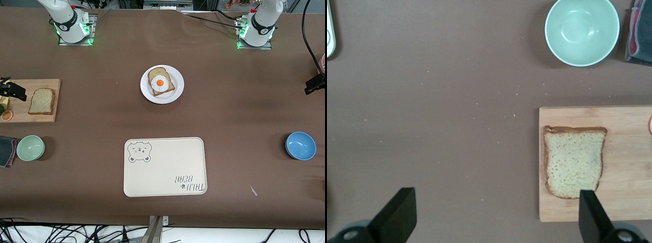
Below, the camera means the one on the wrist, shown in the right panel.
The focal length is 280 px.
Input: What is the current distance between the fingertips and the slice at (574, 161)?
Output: About 0.379 m from the slice at (574, 161).
